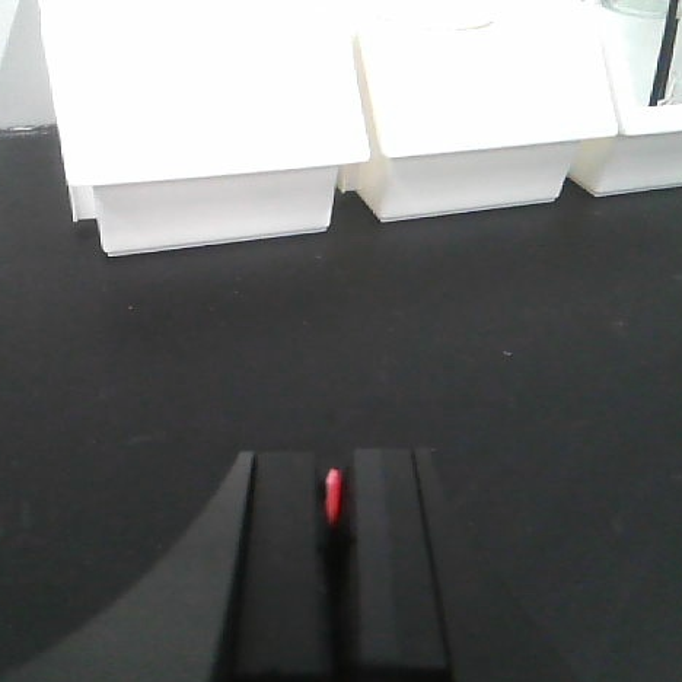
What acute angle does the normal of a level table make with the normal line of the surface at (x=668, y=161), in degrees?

78

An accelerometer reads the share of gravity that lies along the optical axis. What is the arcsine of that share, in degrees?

37

